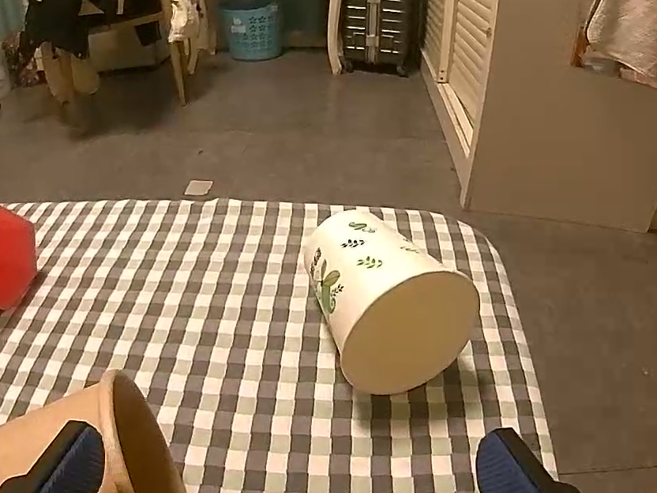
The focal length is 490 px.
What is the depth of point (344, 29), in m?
1.979
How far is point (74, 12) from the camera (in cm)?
126.2
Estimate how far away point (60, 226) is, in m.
0.350
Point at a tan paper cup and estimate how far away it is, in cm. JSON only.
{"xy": [399, 312], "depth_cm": 20.5}
